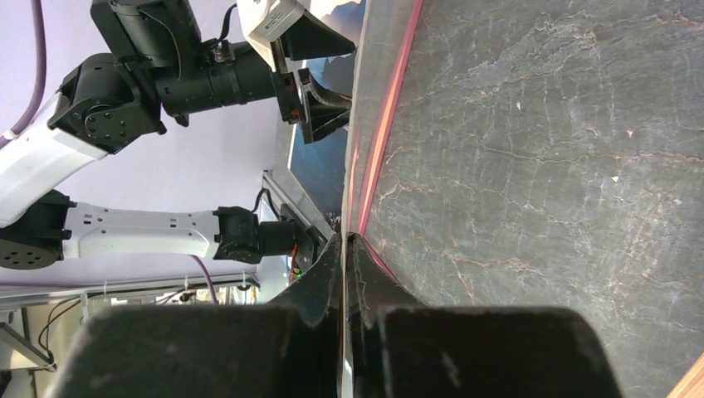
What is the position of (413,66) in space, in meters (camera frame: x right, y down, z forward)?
(0.062, -0.131, 0.351)

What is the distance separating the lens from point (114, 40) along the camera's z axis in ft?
0.934

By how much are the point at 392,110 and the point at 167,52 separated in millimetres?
217

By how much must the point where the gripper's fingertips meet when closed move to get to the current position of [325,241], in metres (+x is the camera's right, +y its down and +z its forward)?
(-0.035, 0.047, 0.400)

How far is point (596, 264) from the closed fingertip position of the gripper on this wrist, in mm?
148

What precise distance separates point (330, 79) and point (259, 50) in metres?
0.248

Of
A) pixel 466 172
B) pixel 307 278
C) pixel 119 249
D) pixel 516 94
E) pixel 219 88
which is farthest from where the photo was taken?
pixel 119 249

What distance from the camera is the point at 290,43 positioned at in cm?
38.3

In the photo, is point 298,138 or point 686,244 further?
point 298,138

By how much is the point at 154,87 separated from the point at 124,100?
0.028m

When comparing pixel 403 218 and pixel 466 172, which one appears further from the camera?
pixel 403 218

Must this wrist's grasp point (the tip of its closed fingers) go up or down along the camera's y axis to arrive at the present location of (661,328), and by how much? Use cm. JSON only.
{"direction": "down", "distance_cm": 4.5}

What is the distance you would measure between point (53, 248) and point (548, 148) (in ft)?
1.822

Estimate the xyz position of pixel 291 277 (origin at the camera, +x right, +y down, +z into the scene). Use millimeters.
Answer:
(-113, 150, 698)

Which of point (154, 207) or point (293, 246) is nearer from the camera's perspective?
point (293, 246)

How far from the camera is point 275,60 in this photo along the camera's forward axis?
310 mm

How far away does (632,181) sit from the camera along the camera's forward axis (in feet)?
0.599

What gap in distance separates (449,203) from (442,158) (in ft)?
0.130

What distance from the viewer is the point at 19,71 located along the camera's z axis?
2.183 ft

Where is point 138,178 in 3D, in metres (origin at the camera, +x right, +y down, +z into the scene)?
(-0.479, -0.049, 0.807)

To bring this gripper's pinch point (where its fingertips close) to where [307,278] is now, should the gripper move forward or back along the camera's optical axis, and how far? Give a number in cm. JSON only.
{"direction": "back", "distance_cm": 5.5}

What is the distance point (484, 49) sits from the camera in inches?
10.61

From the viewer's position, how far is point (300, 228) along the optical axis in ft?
2.063

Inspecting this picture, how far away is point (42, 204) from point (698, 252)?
618 millimetres

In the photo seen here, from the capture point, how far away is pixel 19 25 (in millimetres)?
644

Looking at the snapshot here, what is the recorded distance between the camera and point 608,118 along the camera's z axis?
0.631ft

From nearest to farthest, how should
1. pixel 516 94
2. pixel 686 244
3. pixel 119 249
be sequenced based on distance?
pixel 686 244
pixel 516 94
pixel 119 249
